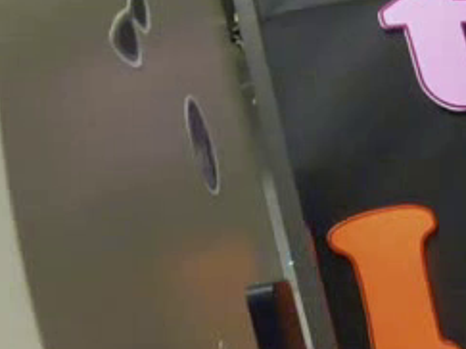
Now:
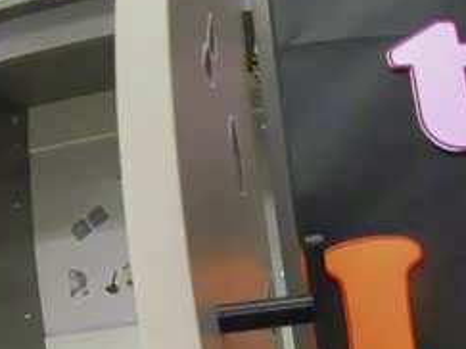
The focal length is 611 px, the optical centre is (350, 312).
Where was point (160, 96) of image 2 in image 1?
moved
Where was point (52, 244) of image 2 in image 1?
hidden
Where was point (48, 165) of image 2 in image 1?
hidden
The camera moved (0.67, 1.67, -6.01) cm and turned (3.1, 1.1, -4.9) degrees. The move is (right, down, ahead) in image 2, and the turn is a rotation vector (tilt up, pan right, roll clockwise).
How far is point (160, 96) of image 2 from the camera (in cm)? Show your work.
Same point in image 1: it moved, so can't triangulate
Estimated depth ≈ 14.1 cm
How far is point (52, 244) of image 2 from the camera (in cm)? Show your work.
Same point in image 1: hidden, so can't triangulate
Estimated depth ≈ 75.4 cm
